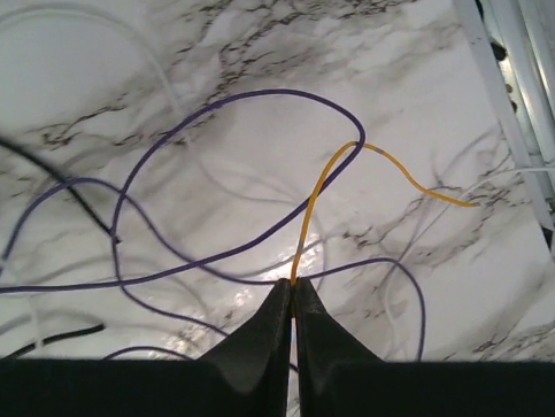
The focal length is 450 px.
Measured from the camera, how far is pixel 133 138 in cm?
17.3

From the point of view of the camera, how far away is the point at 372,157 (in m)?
0.20

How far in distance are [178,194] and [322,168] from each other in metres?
0.06

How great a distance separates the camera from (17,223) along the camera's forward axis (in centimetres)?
17.1

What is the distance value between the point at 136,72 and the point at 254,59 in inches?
1.73

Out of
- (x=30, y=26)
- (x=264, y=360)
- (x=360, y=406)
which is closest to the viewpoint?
(x=360, y=406)

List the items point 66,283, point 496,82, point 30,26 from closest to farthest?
1. point 30,26
2. point 66,283
3. point 496,82

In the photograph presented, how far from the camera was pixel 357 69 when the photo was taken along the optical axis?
0.620 feet

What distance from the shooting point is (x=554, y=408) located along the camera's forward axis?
0.098 ft

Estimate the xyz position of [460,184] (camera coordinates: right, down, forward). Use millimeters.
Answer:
(91, -12, 220)

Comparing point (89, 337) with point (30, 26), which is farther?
point (89, 337)

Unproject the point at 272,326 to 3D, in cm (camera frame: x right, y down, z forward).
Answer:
(-0.1, 2.6, 9.9)

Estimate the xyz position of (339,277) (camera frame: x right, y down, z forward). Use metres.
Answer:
(0.030, 0.033, 0.216)

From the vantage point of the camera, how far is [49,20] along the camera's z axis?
15.6 centimetres

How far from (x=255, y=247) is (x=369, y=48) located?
0.10 m

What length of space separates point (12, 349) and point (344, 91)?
0.563ft

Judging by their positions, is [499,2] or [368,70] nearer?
[368,70]

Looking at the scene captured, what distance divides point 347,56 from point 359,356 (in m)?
0.14

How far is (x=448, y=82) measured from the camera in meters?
0.20

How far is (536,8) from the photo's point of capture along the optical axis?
9.44 inches

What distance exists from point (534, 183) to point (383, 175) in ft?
0.35

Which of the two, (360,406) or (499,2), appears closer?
(360,406)

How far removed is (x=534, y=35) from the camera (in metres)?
0.24
